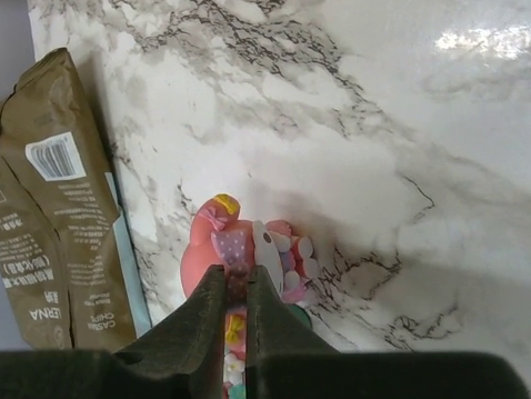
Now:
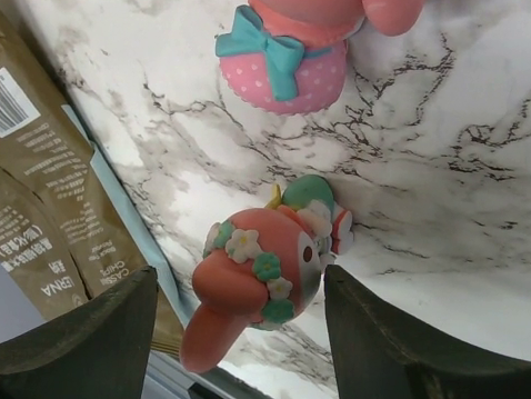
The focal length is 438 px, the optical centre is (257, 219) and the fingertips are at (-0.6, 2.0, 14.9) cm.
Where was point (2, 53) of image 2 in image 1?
[73, 122]
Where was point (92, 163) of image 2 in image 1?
[114, 225]
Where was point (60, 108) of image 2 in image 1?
[103, 174]
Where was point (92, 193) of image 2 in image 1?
[106, 249]
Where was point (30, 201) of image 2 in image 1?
[49, 236]
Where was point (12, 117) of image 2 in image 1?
[62, 170]
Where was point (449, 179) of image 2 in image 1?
[383, 347]
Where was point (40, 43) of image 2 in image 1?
[104, 118]
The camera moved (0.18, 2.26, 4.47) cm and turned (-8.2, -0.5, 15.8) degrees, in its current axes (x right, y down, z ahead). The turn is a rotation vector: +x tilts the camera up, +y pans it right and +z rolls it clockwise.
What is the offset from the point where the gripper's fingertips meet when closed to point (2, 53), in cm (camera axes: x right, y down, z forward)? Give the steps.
Match in image 1: (73, 122)
Lens distortion: small
Without the rotation = (73, 122) rotated by (8.2, 0.5, -15.8) degrees = (42, 111)
Shift in y = 111 − 53 = 58 px
Pixels from centre = 111 − 219 = -108 px
Depth = (focal length × move down − pixels from centre × move ahead) / shift = (438 × 2.26 − (-108) × 4.47) / 58 = (989.88 − (-482.76)) / 58 = 1472.64 / 58 = 25.4 cm
Right of the camera ≈ -15.0 cm
Down from the camera ≈ -9.7 cm
From the fingertips = (right, down, depth) − fingertips = (-15.0, -9.7, 25.4) − (-0.6, 2.0, 14.9) = (-14.4, -11.7, 10.5) cm
Between the fingers? no
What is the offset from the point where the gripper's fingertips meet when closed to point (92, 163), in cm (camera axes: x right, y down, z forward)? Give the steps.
Match in image 1: (114, 225)
Lens distortion: small
Without the rotation = (114, 225) rotated by (8.2, 0.5, -15.8) degrees = (116, 201)
Shift in y = 201 − 163 = 38 px
Pixels from centre = 201 − 219 = -18 px
Depth = (focal length × move down − pixels from centre × move ahead) / shift = (438 × 2.26 − (-18) × 4.47) / 38 = (989.88 − (-80.46)) / 38 = 1070.34 / 38 = 28.2 cm
Right of the camera = (x − centre x) × depth / focal length = (92 − 257) × 28.2 / 438 = -10.6 cm
Down from the camera = (y − centre y) × depth / focal length = (163 − 219) × 28.2 / 438 = -3.6 cm
From the fingertips = (right, down, depth) − fingertips = (-10.6, -3.6, 28.2) − (-0.6, 2.0, 14.9) = (-10.0, -5.6, 13.3) cm
Between the fingers? no
